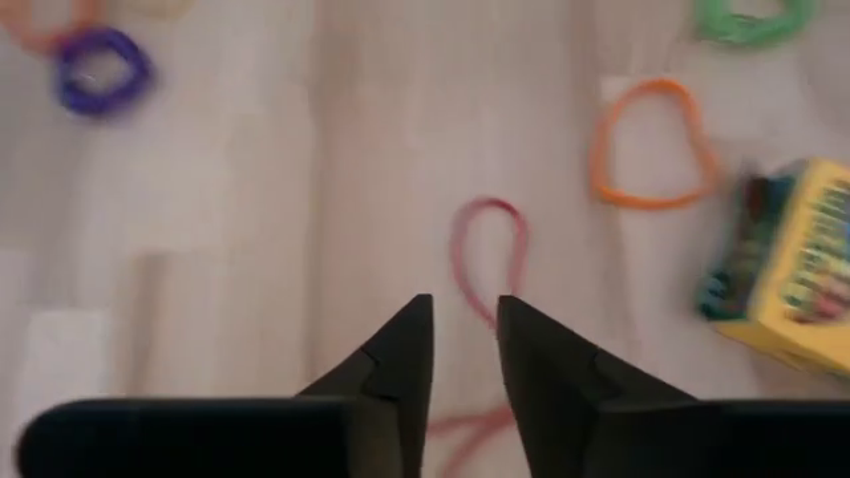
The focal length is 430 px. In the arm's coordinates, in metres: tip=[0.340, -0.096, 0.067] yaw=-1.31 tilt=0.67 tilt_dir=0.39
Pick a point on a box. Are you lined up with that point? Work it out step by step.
Box: at (774, 291)
Going straight down, the gripper lands at: (471, 342)
Error right in the image ≈ 0.108 m
Error up in the image ≈ 0.014 m
Image right, in the arm's axes = (cos(yaw), sin(yaw)) = (cos(-1.31), sin(-1.31)) = (0.258, -0.966)
Image up, in the arm's axes = (-sin(yaw), cos(yaw)) = (0.966, 0.258)
Move = error right * image right + error up * image up = 0.108 * (0.258, -0.966) + 0.014 * (0.966, 0.258) = (0.041, -0.101) m
New position = tip + move = (0.340, -0.096) + (0.041, -0.101) = (0.381, -0.197) m
Length of the move = sqrt(0.041^2 + (-0.101)^2) = 0.109 m
Lined up (within 0.02 m)? 0.109 >= 0.02, so no
